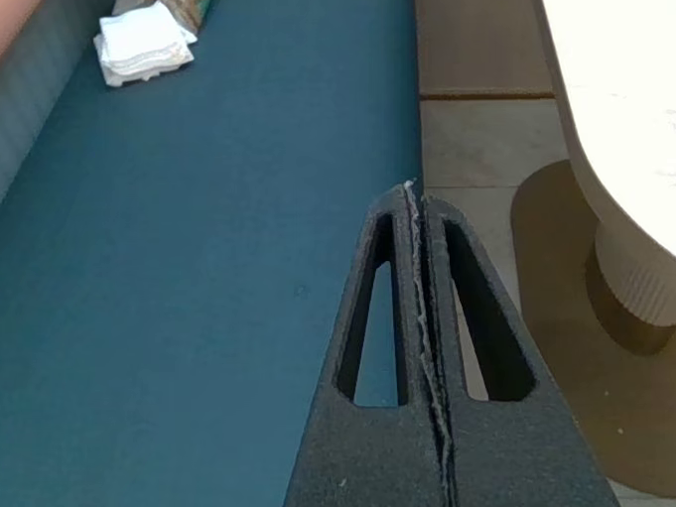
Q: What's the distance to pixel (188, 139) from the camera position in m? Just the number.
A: 0.906
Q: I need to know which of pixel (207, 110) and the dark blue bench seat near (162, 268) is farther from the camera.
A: pixel (207, 110)
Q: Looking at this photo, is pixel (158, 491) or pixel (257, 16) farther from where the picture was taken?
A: pixel (257, 16)
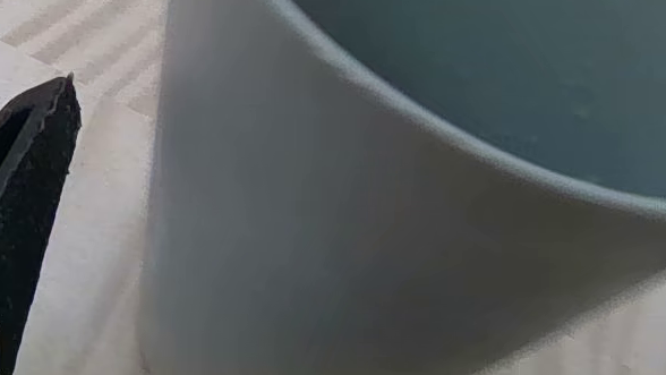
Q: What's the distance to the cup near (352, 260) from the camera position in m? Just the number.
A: 0.080
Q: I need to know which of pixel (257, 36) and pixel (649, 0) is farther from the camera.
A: pixel (649, 0)
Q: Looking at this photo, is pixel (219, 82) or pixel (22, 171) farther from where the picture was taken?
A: pixel (22, 171)
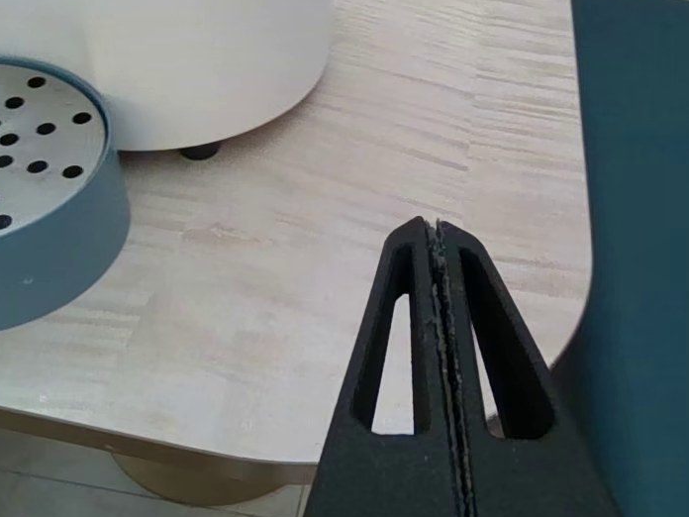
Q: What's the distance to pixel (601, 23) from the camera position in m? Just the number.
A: 1.061
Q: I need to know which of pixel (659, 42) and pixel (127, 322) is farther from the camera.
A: pixel (659, 42)
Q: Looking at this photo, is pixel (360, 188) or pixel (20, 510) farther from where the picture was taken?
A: pixel (20, 510)
